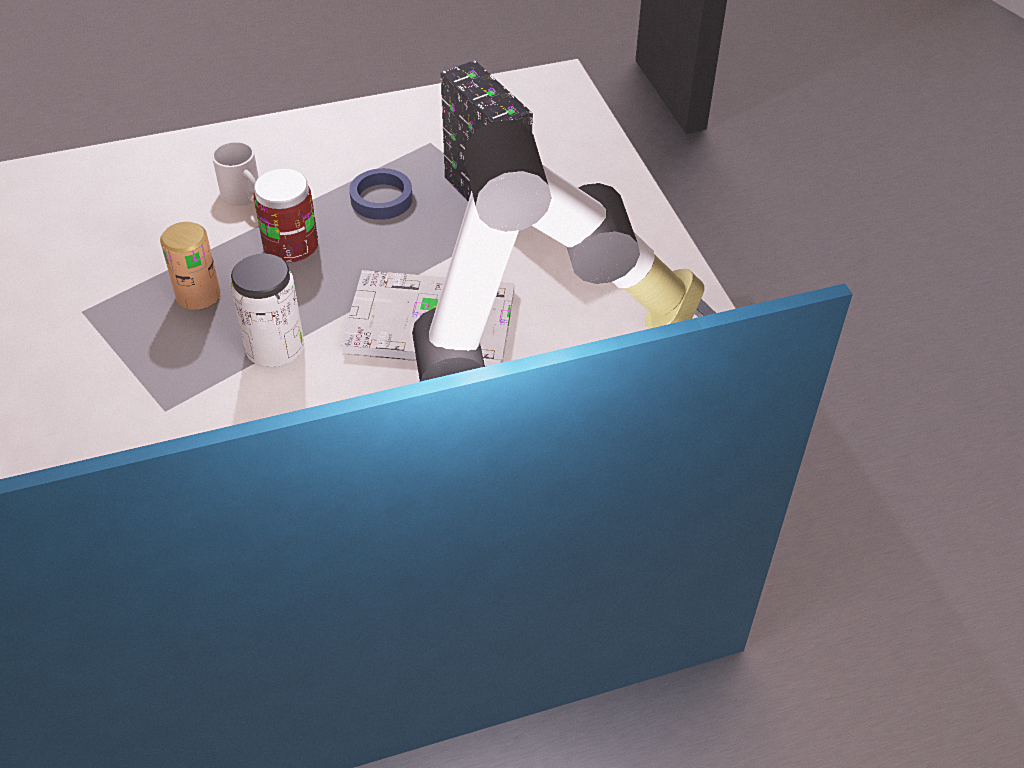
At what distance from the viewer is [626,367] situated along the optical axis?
144.4 centimetres

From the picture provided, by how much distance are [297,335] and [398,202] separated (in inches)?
13.26

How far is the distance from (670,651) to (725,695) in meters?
0.135

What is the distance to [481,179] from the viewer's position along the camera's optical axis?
1.251m

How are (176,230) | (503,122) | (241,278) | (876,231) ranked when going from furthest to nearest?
1. (876,231)
2. (176,230)
3. (241,278)
4. (503,122)

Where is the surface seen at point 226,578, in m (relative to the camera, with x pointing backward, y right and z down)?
(-1.499, -0.355, 0.242)

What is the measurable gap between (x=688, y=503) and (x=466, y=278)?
54.8 centimetres

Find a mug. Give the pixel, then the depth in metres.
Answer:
(235,172), 1.898 metres

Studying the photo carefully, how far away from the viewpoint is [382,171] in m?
1.971

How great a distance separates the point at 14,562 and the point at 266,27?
2.435 meters

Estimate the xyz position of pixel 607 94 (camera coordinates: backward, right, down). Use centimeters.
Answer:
(-325.0, 25.8, -78.1)

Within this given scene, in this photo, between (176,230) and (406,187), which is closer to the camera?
(176,230)

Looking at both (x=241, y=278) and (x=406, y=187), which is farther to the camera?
(x=406, y=187)

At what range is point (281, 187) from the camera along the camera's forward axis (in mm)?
1788

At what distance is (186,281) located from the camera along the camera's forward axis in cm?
173.9

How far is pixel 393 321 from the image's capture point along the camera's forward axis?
1750 millimetres

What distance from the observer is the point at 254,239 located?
74.56 inches

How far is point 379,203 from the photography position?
1.917 m
